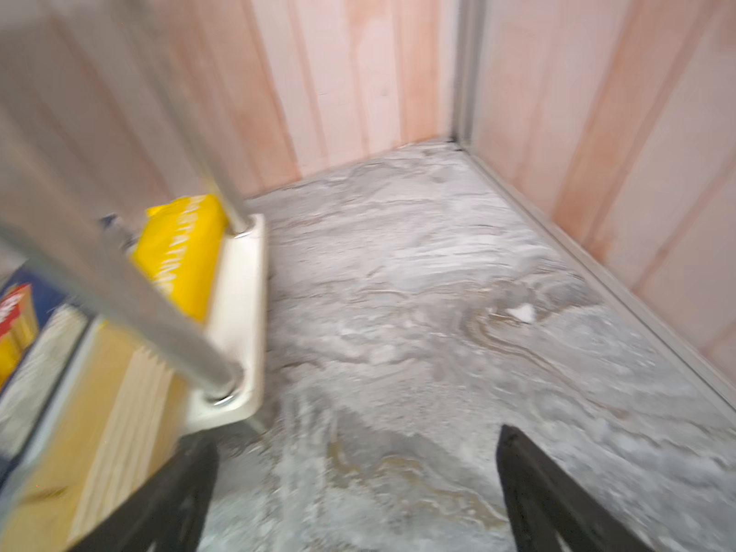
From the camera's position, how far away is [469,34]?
0.426 meters

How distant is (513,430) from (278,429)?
0.205m

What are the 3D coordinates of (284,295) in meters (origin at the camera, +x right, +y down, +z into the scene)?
(-0.092, 0.020, 0.333)

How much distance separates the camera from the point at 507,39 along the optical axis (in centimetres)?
39.0

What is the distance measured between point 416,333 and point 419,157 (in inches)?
11.45

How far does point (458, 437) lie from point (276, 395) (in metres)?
0.149

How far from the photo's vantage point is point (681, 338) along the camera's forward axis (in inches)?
11.48

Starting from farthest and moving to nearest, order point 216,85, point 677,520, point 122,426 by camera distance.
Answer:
point 216,85 > point 677,520 > point 122,426

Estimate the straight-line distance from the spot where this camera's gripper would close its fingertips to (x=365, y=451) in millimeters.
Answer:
152

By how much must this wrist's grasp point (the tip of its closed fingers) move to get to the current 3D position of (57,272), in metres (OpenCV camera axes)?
(-0.105, -0.050, 0.009)

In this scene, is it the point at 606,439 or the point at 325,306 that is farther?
the point at 325,306

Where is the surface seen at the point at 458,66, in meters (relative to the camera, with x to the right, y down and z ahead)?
(0.135, -0.297, 0.468)

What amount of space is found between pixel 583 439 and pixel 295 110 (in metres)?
0.478

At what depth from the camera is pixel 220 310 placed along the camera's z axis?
24.4 cm

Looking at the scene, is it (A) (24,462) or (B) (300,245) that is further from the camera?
(B) (300,245)

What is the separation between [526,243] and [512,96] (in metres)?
0.205

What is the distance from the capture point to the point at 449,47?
45.4 cm

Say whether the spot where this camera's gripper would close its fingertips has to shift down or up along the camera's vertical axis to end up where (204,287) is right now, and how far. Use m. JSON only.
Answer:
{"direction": "up", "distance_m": 0.040}

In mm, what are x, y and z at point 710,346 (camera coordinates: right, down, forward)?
(288, 55, 275)

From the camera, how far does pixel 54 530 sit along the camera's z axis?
138mm

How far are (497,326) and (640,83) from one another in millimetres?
231

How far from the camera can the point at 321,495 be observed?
21.6 centimetres

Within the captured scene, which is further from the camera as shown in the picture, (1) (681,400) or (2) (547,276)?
(2) (547,276)

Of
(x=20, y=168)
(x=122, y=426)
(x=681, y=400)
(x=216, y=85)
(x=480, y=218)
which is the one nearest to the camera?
(x=20, y=168)

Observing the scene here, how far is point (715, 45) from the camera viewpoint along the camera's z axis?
0.225 meters

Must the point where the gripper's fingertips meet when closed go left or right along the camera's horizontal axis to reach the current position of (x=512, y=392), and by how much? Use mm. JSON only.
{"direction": "right", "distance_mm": 116}

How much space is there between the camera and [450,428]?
233 millimetres
